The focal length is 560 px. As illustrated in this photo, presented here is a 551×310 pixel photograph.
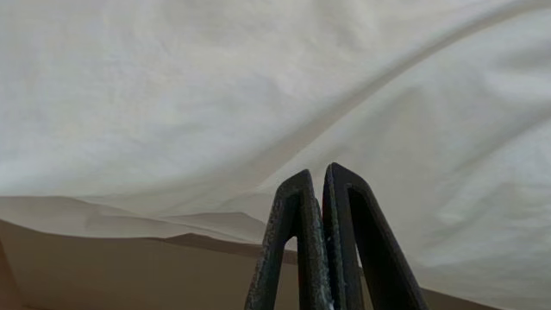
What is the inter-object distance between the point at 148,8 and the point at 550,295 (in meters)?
0.431

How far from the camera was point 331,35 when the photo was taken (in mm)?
469

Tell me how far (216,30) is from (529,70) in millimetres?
255

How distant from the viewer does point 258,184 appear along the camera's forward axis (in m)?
0.498

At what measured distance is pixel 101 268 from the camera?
0.821 metres

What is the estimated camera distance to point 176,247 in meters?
0.756

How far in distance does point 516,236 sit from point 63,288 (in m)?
0.683

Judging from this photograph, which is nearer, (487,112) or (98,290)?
(487,112)

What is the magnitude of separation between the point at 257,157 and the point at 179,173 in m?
0.064

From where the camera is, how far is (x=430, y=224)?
1.608ft

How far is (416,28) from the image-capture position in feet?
1.491

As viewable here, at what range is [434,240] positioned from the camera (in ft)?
1.624

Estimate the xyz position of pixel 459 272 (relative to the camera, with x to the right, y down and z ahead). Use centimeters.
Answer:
(16.5, 10.6, 50.4)

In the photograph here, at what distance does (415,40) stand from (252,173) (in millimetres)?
167

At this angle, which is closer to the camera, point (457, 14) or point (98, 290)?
point (457, 14)

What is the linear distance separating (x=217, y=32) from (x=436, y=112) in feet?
0.628

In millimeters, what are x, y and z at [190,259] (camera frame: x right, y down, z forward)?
(-119, 145, 770)

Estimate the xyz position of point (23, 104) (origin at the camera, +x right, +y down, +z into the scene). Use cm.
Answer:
(-21.4, -4.2, 48.2)

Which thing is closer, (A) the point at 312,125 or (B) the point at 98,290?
(A) the point at 312,125

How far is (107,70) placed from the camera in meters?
0.478

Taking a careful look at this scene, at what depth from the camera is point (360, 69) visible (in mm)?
449
